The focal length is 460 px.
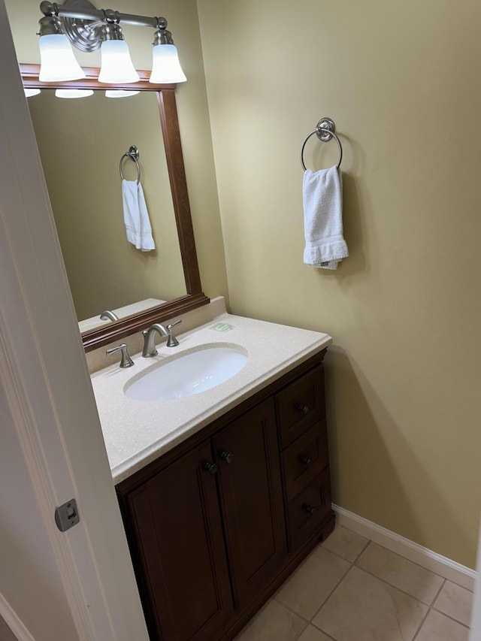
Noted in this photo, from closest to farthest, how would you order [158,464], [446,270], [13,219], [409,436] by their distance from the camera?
[13,219]
[158,464]
[446,270]
[409,436]

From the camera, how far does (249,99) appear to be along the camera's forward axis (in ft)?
5.66

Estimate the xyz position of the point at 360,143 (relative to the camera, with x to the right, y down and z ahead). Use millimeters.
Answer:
(390, -577, 1503)

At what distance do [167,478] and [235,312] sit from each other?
3.29 feet

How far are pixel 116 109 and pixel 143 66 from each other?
0.60 feet

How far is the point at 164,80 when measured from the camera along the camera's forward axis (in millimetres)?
1582

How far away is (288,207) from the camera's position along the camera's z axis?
5.73 feet

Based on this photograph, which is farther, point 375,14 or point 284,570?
point 284,570

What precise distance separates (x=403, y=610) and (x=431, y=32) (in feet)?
6.13

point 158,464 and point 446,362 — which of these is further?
point 446,362

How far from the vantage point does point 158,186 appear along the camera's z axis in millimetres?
1774

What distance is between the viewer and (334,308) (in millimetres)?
1762

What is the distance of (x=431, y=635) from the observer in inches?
61.1

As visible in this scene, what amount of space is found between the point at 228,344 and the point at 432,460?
0.85m

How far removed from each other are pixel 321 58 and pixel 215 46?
0.47m

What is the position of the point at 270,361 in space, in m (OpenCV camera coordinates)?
(0.10, 0.14, 1.58)

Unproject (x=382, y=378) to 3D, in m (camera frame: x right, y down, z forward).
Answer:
(0.53, 0.21, 1.71)

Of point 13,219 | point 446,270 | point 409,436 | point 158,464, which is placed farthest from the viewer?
point 409,436

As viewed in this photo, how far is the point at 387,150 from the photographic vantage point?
1456 mm

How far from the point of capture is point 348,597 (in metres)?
1.72

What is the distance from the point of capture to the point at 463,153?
132cm

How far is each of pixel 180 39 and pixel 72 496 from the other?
1628mm

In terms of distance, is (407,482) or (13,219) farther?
(407,482)
